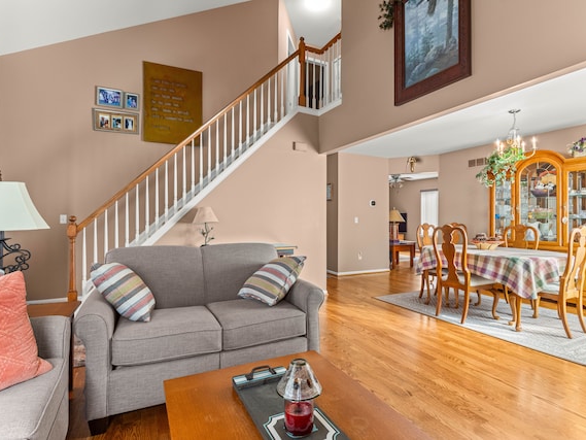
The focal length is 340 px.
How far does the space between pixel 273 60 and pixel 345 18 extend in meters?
1.55

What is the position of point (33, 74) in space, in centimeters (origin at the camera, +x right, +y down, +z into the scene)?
(-335, -188, 444)

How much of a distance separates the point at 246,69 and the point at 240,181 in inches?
88.0

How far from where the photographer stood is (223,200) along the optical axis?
4.52 metres

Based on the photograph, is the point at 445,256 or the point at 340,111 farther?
the point at 340,111

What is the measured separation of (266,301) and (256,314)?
0.21 m

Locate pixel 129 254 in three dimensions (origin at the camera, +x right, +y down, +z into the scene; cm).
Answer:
(-122, 25, 254)

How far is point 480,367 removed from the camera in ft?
8.26

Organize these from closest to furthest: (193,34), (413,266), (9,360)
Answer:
(9,360) → (193,34) → (413,266)

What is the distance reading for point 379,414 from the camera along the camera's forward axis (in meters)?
1.20

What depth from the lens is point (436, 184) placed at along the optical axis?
10.5 m

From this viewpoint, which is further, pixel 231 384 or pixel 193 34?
pixel 193 34

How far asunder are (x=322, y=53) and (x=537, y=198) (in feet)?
12.7

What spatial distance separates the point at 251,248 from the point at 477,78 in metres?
2.49

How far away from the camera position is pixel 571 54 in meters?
2.30

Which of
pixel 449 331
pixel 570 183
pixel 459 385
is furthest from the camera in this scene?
pixel 570 183

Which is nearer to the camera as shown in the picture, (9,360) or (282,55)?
(9,360)

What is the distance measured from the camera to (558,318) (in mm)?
3602

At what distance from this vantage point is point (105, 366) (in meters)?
1.79

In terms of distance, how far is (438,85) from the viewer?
330 centimetres

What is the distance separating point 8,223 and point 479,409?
9.46 ft

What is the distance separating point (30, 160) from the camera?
4.42 meters

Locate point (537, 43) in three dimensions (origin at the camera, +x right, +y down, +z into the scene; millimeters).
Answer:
(1846, -1330, 2490)
